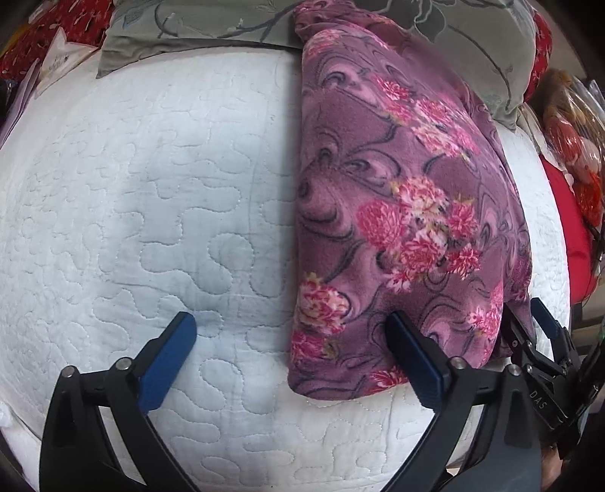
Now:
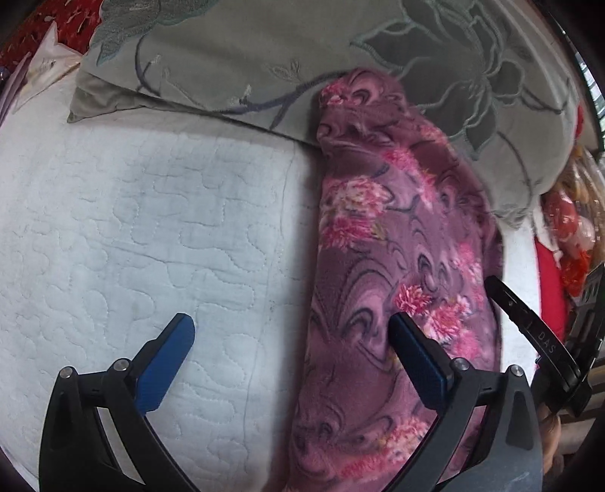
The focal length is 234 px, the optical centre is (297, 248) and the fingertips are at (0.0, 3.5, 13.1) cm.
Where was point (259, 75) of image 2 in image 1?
[248, 12]
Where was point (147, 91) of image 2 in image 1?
[166, 35]
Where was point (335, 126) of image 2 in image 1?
[305, 22]
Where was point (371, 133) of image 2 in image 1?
[331, 18]
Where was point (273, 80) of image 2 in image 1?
[258, 12]
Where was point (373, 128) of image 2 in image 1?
[332, 17]
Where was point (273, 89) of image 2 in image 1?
[259, 18]
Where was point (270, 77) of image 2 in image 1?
[256, 11]
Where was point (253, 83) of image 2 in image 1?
[245, 16]
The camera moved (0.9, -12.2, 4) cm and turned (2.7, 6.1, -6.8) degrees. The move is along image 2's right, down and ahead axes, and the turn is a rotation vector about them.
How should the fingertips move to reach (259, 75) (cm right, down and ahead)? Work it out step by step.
Same point in image 1: (248, 12)
Lens distortion: too large to triangulate
Depth by eye ≈ 15.5 cm
Right of the camera ≈ -3.2 cm
Down from the camera ≈ -14.5 cm
From the fingertips = (right, down, depth) - fingertips = (-3.2, -14.5, 15.5) - (0.0, 3.5, 13.1) = (-3.2, -18.0, 2.4) cm
Is that point where the fingertips would close? no
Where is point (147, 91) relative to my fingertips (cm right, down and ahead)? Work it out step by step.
Same point in image 1: (166, 35)
Lens distortion: too large to triangulate
Depth by eye ≈ 13.2 cm
Right of the camera ≈ -12.8 cm
Down from the camera ≈ -13.4 cm
From the fingertips = (right, down, depth) - fingertips = (-12.8, -13.4, 13.2) - (0.0, 3.5, 13.1) = (-12.8, -16.9, 0.1) cm
Is that point where the fingertips would close? no
